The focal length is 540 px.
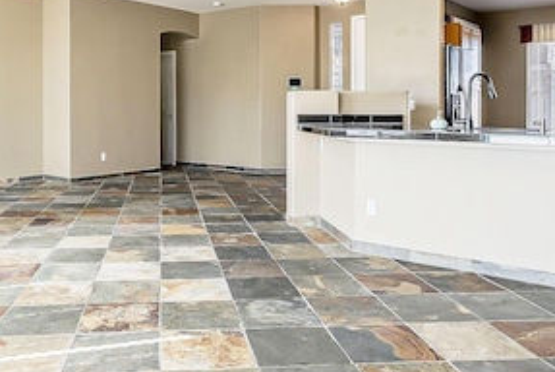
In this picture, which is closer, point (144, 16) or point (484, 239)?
point (484, 239)

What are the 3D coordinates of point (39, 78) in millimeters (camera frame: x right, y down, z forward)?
(-3821, -1707, 7983)

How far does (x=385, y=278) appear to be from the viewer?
4033 mm

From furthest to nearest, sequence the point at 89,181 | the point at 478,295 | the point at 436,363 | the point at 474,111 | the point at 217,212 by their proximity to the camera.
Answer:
the point at 474,111, the point at 89,181, the point at 217,212, the point at 478,295, the point at 436,363

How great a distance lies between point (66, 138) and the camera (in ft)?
25.8

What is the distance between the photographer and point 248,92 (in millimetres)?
9388

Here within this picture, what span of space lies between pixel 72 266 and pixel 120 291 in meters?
0.71

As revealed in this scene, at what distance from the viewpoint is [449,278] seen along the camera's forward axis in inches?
161

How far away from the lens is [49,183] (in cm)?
797

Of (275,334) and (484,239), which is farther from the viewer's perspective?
(484,239)

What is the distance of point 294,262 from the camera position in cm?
429

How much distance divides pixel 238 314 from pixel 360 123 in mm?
3586

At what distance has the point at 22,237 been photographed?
15.5 ft

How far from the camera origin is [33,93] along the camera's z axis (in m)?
7.93

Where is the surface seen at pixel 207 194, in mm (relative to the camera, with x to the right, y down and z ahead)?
(-979, 96, 7296)

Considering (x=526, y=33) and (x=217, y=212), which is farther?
(x=526, y=33)

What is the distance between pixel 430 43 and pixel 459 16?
378 centimetres

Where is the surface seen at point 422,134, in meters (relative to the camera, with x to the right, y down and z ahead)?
(1.07, -0.41, 4.24)

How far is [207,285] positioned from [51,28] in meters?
6.03

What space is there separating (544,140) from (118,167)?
6.63m

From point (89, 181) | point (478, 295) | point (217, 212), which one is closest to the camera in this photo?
point (478, 295)

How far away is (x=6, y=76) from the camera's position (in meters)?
7.53

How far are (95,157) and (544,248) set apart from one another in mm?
6424
